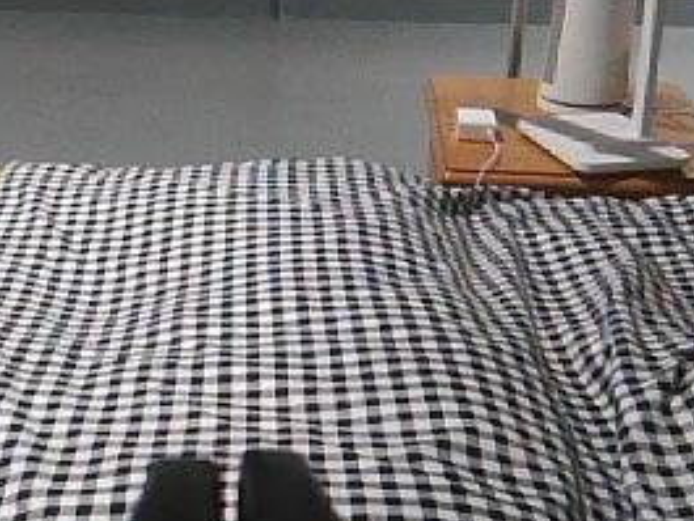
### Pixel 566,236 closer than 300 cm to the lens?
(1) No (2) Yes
(2)

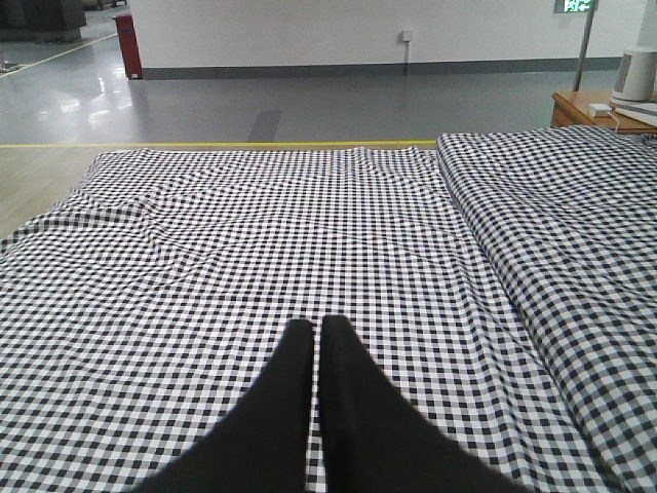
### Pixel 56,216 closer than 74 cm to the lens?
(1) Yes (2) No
(2)

